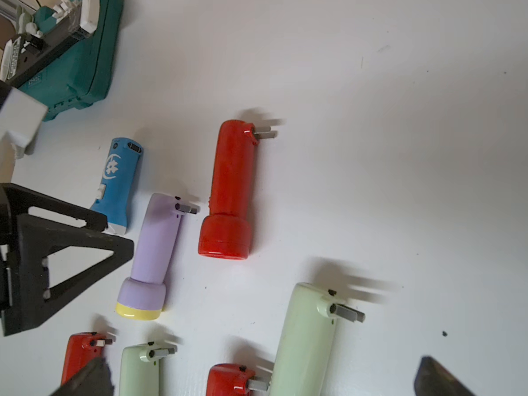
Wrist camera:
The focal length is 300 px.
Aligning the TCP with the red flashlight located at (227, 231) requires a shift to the left.
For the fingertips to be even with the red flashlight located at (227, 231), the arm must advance 16 centimetres.
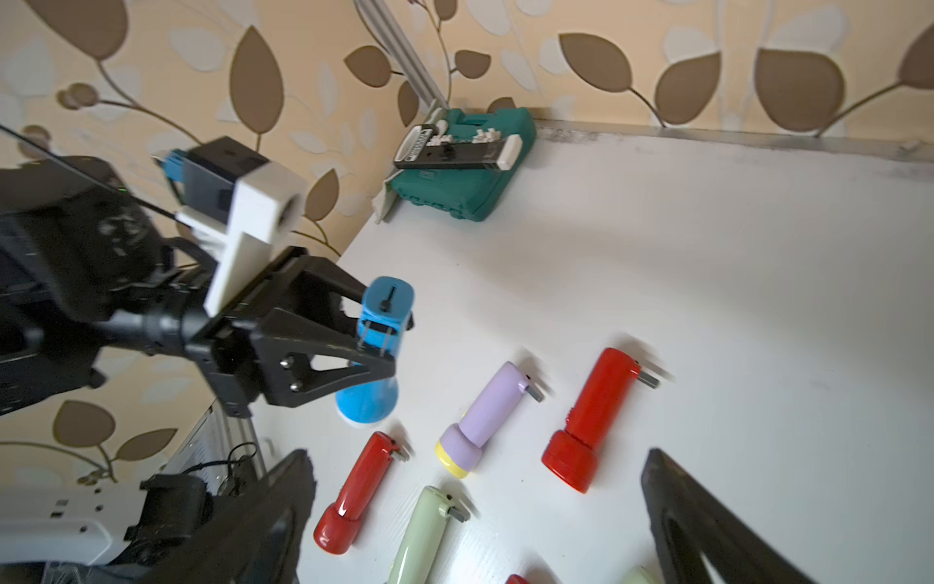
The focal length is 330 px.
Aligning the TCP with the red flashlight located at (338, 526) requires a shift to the left.
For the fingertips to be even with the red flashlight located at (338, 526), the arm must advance 16 centimetres.
